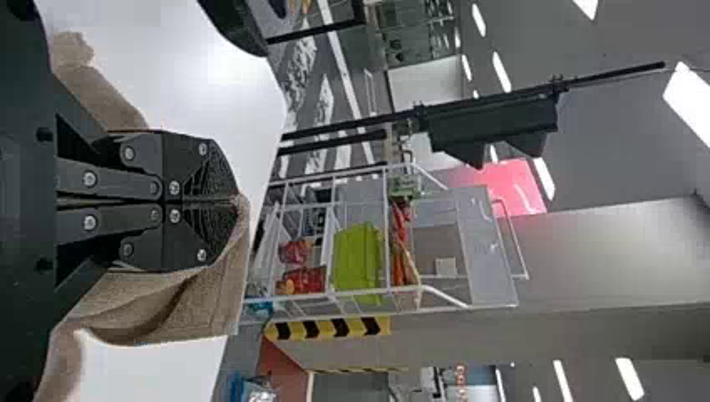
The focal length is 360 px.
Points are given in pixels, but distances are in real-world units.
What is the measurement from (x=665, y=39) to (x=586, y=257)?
1785 mm

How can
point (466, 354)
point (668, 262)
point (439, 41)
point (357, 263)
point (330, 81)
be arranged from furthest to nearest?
1. point (439, 41)
2. point (330, 81)
3. point (466, 354)
4. point (668, 262)
5. point (357, 263)

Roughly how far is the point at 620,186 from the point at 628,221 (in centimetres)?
129.2

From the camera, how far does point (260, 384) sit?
1.95 meters

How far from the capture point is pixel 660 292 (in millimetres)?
1869

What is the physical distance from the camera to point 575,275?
2026mm

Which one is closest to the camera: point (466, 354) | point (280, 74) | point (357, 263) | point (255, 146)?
point (255, 146)

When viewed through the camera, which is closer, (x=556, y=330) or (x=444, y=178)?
(x=556, y=330)

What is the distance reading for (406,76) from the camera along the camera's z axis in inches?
444.20

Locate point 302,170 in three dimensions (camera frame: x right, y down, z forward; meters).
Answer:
(-0.532, -0.270, 3.325)

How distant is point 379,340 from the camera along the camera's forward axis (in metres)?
2.29

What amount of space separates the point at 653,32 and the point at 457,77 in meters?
8.30

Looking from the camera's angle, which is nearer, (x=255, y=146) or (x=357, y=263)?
(x=255, y=146)

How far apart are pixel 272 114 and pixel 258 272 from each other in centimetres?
141.3

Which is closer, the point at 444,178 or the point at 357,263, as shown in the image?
the point at 357,263

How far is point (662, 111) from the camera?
267.6cm

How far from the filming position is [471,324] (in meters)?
2.06

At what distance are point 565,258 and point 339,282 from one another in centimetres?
137.6

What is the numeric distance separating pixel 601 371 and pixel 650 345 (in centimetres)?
227.6

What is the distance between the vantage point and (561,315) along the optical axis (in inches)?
77.02

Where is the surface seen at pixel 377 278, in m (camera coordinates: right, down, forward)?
(0.081, 0.378, 1.734)

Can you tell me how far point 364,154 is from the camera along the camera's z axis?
21.942ft

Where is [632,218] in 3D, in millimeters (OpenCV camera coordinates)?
(1642, 115, 2177)
